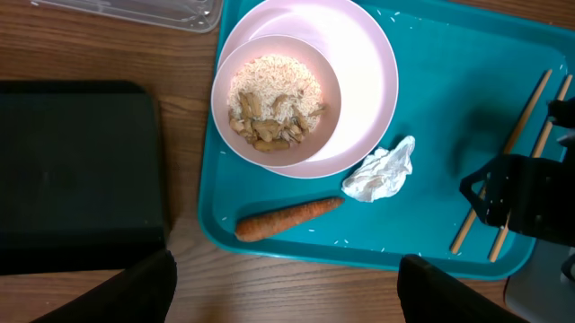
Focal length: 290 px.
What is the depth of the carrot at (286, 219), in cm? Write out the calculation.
True span ≈ 11.9 cm
Edge pixels: (235, 234), (337, 206)
Apparent span = sqrt((337 - 235)^2 + (234 - 206)^2) = 106 px
Depth = focal length * true span / apparent span = 290 * 11.9 / 106 = 32.6 cm
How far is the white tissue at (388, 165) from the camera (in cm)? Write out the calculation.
True span ≈ 8.9 cm
Edge pixels: (358, 199), (414, 139)
Apparent span = sqrt((414 - 358)^2 + (199 - 139)^2) = 82 px
Depth = focal length * true span / apparent span = 290 * 8.9 / 82 = 31.5 cm
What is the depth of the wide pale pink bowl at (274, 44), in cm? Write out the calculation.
True span ≈ 12.1 cm
Edge pixels: (276, 35), (276, 166)
Apparent span = 166 - 35 = 131 px
Depth = focal length * true span / apparent span = 290 * 12.1 / 131 = 26.8 cm
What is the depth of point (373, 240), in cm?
35.7
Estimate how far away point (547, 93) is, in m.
0.34
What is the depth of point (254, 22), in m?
0.28
